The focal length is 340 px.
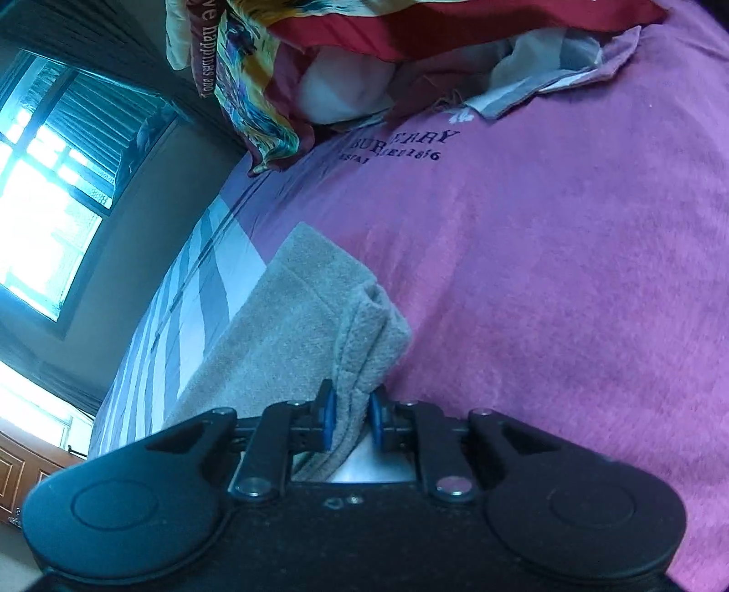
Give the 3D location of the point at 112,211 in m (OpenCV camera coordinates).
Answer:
(-1.333, -0.565, 1.496)

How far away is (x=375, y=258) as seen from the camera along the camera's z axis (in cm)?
19.3

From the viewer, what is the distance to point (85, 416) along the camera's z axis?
2.74 m

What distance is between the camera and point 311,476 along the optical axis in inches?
4.92

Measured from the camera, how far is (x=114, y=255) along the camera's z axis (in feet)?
5.08

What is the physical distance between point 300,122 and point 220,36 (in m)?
0.18

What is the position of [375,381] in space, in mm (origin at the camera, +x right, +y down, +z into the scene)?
(9, 25, 121)

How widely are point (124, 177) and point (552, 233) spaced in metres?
2.27

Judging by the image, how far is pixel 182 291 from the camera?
1.915ft

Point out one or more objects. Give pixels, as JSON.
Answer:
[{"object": "grey pants", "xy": [291, 328]}]

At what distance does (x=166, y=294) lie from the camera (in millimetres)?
765

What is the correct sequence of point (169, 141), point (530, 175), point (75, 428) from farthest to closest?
point (75, 428) > point (169, 141) > point (530, 175)

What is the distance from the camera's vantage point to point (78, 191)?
1.41 metres

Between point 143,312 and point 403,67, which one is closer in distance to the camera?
point 403,67

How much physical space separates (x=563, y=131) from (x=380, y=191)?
0.13m

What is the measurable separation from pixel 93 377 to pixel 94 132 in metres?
1.81

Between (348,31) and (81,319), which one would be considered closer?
(348,31)

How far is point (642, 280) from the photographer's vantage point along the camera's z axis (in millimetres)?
78
